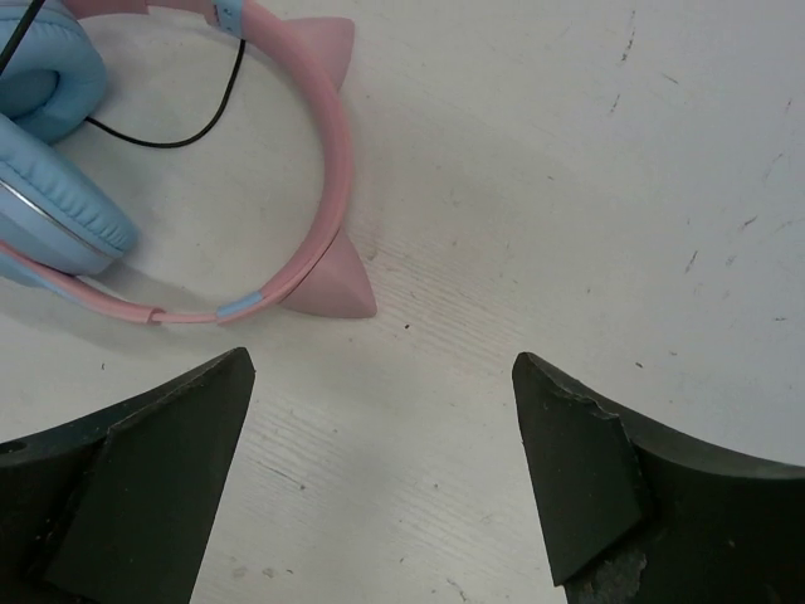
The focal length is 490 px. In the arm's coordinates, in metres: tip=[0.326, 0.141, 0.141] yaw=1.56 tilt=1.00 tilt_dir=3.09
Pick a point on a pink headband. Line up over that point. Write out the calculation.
Pink headband: at (333, 151)
Going straight down, the gripper lands at: (378, 365)
Offset right in the picture ~ -0.025 m
Offset up in the picture ~ 0.116 m
Picture right, in the arm's axes = (cos(yaw), sin(yaw)) = (cos(1.56), sin(1.56)) = (0.011, 1.000)
Picture up, in the arm's axes = (-sin(yaw), cos(yaw)) = (-1.000, 0.011)
Move = offset right * picture right + offset up * picture up = -0.025 * (0.011, 1.000) + 0.116 * (-1.000, 0.011) = (-0.116, -0.024) m
Target = tip + move = (0.326, 0.141) + (-0.116, -0.024) = (0.210, 0.117) m
Length of the move = sqrt((-0.116)**2 + (-0.024)**2) = 0.118 m
Lined up to begin with (within 0.02 m)? 0.118 >= 0.02, so no
